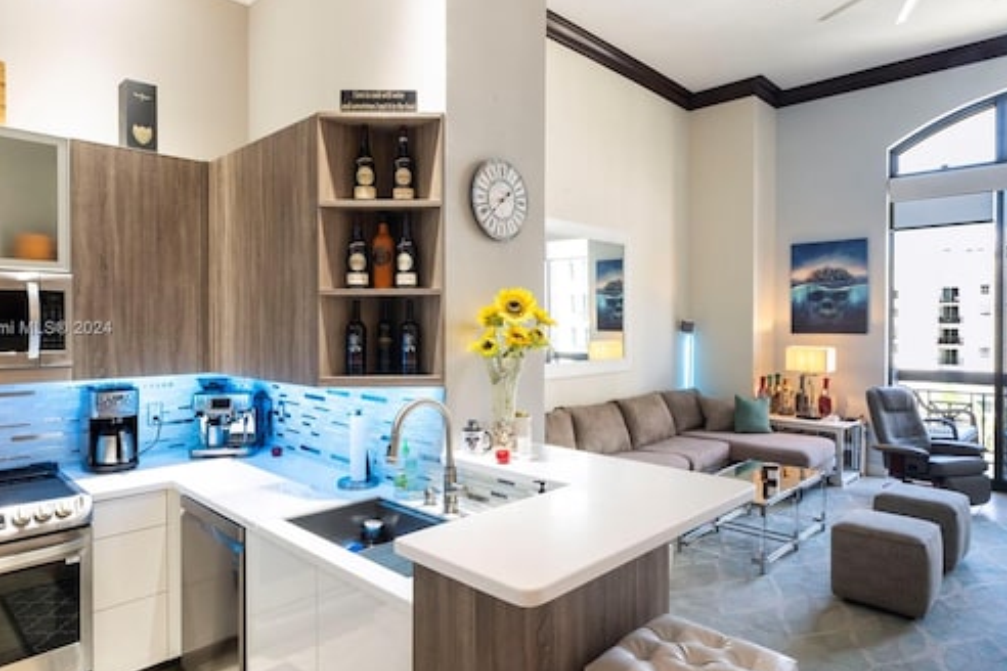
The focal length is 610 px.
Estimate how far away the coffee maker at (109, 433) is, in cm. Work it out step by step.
Edges: (112, 383), (112, 472)
True size ≈ 39.1 cm
Apparent size = 472 - 383 = 89 px
Distance = focal length · true size / apparent size = 610 · 39.1 / 89 = 268.0 cm
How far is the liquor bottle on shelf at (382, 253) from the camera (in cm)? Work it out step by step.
Edges: (382, 218), (382, 289)
True size ≈ 26.9 cm
Apparent size = 289 - 218 = 71 px
Distance = focal length · true size / apparent size = 610 · 26.9 / 71 = 231.1 cm
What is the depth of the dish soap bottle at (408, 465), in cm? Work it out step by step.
Edges: (406, 439), (406, 491)
True size ≈ 20.5 cm
Apparent size = 491 - 439 = 52 px
Distance = focal length · true size / apparent size = 610 · 20.5 / 52 = 240.5 cm
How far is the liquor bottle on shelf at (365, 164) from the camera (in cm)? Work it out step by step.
Edges: (365, 128), (365, 200)
True size ≈ 26.9 cm
Apparent size = 200 - 128 = 72 px
Distance = focal length · true size / apparent size = 610 · 26.9 / 72 = 227.9 cm
